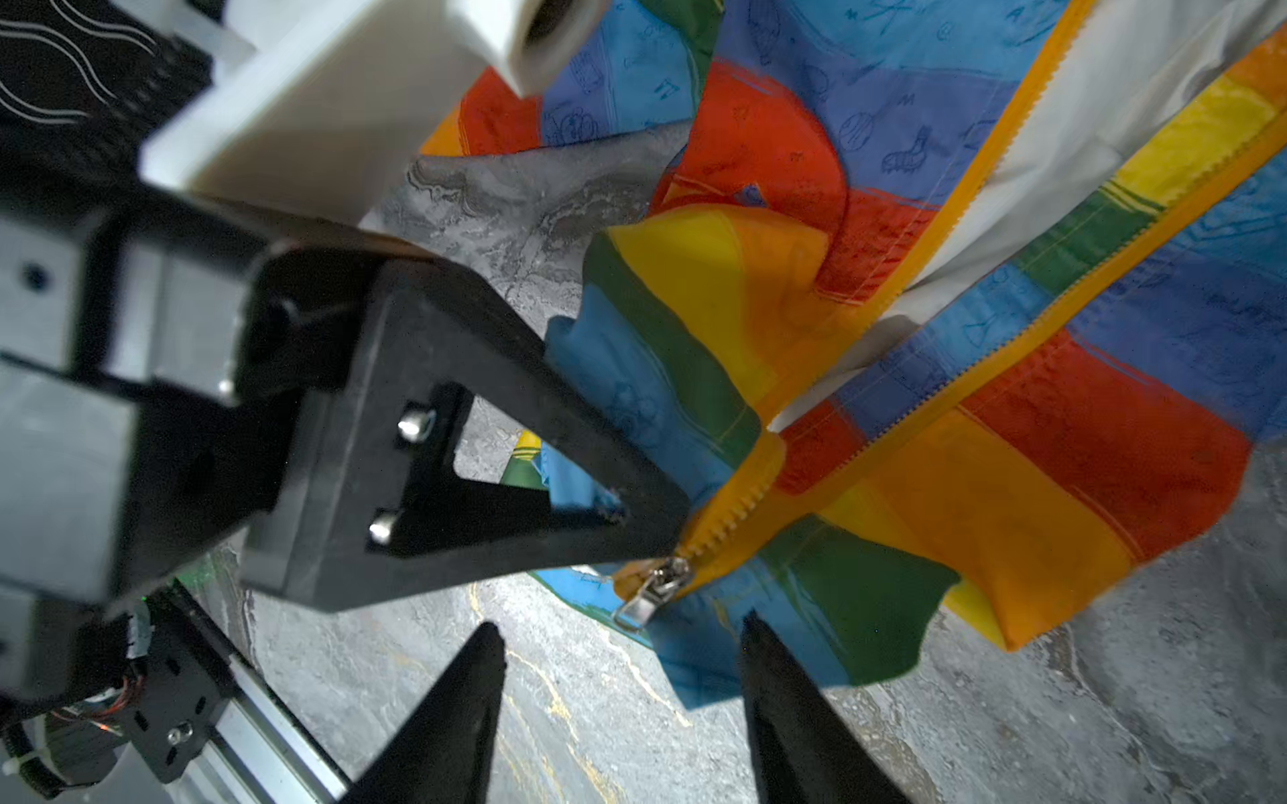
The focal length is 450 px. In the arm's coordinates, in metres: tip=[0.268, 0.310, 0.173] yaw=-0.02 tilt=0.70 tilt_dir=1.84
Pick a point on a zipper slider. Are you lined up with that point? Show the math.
Zipper slider: at (672, 573)
Spot straight below the gripper: (639, 613)
Offset right in the image ≈ 0.010 m
Offset up in the image ≈ 0.010 m
Image right, in the arm's axes = (cos(yaw), sin(yaw)) = (cos(-0.02), sin(-0.02)) = (1.000, -0.020)
Image up, in the arm's axes = (-sin(yaw), cos(yaw)) = (0.020, 1.000)
Move = offset right · image right + offset up · image up = 0.010 · (1.000, -0.020) + 0.010 · (0.020, 1.000) = (0.010, 0.010) m
New position = tip + move = (0.268, 0.310) + (0.010, 0.010) = (0.278, 0.320) m
Length of the move = √(0.010² + 0.010²) = 0.014 m
Lined up (within 0.02 m)? 0.014 < 0.02, so yes
